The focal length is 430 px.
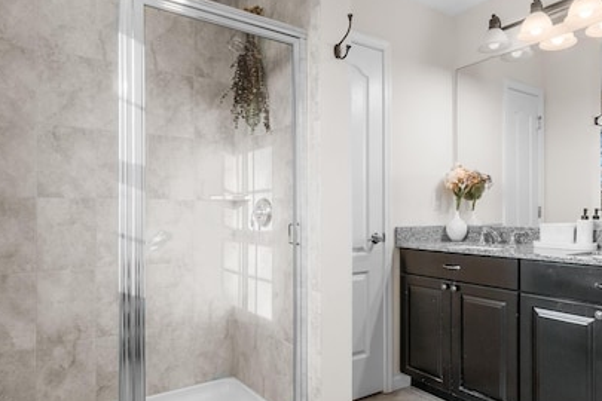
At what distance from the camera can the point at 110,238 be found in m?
1.88

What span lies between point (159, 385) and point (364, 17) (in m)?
2.44

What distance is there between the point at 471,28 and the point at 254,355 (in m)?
2.68

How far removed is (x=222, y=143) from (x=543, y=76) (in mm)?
2058

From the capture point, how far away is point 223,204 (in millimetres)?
2053

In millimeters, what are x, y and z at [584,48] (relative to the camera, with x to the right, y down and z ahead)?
(1657, -884, 2468)

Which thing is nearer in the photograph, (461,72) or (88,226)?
(88,226)

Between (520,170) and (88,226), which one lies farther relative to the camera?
(520,170)

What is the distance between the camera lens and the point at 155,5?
1.87 meters

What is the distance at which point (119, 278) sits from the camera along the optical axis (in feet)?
5.88

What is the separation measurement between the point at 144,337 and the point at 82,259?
1.82ft

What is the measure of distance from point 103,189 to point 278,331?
1057 mm

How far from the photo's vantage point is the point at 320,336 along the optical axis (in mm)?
2059

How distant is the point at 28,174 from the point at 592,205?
9.76ft

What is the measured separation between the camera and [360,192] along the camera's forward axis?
110 inches

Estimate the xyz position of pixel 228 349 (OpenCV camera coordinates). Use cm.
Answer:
(-35, 73, 211)

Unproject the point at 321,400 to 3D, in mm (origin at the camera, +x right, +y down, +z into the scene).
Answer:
(104, 960, 2046)

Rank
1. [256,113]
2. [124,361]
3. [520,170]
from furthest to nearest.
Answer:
[520,170], [256,113], [124,361]

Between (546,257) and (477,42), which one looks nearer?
(546,257)

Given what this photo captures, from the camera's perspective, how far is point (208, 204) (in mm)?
2013

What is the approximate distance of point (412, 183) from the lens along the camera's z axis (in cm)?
300

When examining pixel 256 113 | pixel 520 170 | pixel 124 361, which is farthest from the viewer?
pixel 520 170

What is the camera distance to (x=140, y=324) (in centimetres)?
180
